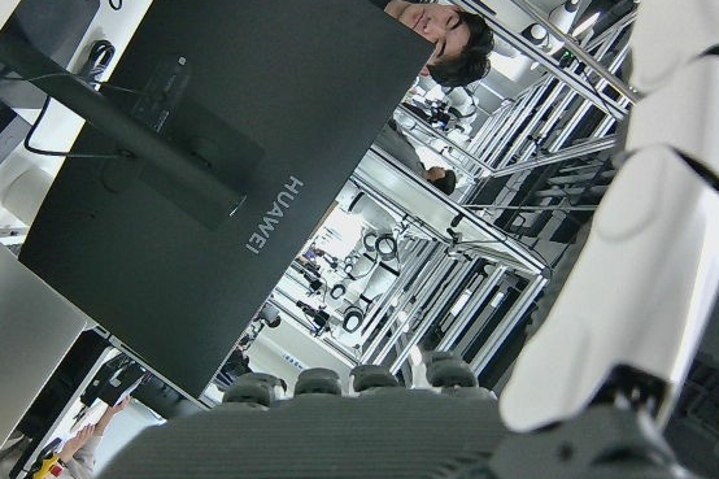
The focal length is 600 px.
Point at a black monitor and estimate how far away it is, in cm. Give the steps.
Location: (279, 72)
Endpoints: (116, 91), (317, 223)
Size in pixels = √((317 − 116)² + (223 − 91)²) = 240 px
Actual size ≈ 29.8 cm
Distance = focal length × actual size ÷ size in pixels = 600 × 29.8 ÷ 240 = 74.5 cm
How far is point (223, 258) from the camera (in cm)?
74.3
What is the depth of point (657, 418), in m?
0.073
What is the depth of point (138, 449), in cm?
9.3
